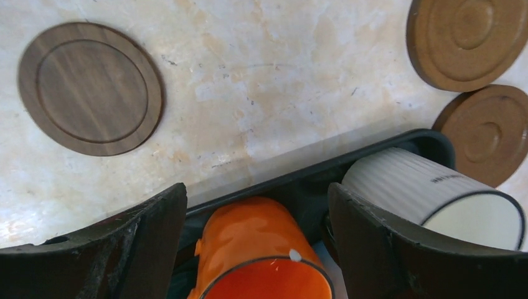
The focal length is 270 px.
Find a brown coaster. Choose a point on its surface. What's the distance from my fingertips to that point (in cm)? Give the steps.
Where the fingertips would meet: at (257, 188), depth ≈ 14.9 cm
Brown coaster: at (90, 85), depth ≈ 18.1 cm
Forward = object depth - fingertip depth = 18.1 - 14.9 = 3.2 cm
Right of the fingertips ≈ -11.4 cm
Down from the fingertips ≈ -6.5 cm
Straight-line distance = √(forward² + right² + down²) = √(3.2² + (-11.4)² + (-6.5)²) = 13.5 cm
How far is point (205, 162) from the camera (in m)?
0.219
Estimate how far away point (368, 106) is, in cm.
22.9
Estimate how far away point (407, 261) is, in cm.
6.9
